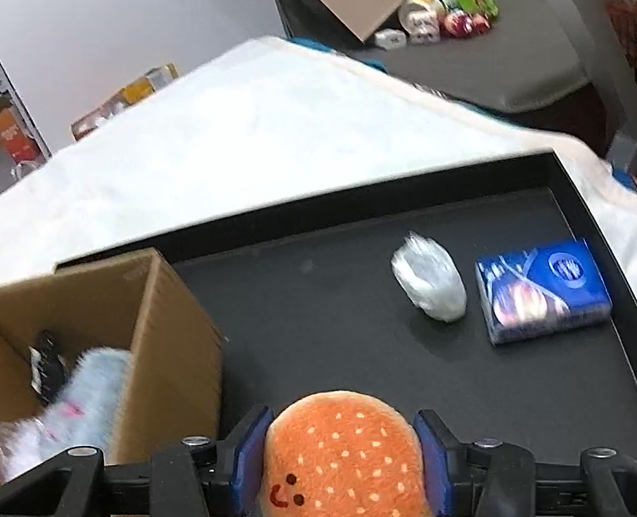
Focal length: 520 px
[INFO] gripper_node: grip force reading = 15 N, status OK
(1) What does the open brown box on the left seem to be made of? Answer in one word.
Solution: Cardboard
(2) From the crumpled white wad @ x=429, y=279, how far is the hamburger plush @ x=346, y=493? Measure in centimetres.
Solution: roughly 19 cm
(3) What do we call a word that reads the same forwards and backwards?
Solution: A word that reads the same in both directions is called a palindrome.
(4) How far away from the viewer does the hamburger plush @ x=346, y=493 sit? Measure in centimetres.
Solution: roughly 11 cm
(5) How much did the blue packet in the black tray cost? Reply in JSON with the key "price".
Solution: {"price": "can't tell from the photo"}
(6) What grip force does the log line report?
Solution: The log line reports a grip force of 15 N.
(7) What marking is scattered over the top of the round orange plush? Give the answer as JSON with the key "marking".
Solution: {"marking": "small pale specks"}
